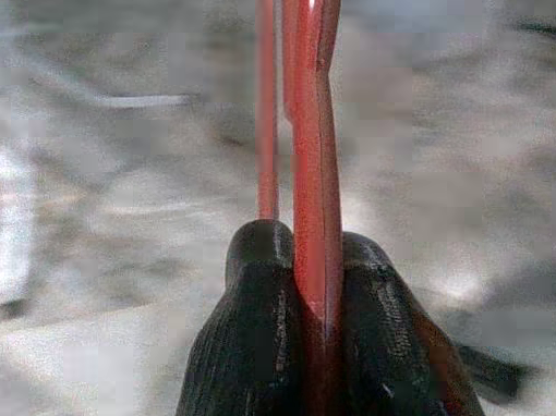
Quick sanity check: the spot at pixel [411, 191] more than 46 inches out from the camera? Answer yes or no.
no
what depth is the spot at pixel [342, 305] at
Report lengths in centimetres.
roughly 6.7 centimetres
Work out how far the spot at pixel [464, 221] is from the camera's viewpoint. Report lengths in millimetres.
roughly 865 millimetres
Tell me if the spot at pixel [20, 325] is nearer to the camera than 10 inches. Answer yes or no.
no
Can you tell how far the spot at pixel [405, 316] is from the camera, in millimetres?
roughly 62 millimetres
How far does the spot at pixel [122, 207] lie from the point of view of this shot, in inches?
roughly 34.7 inches
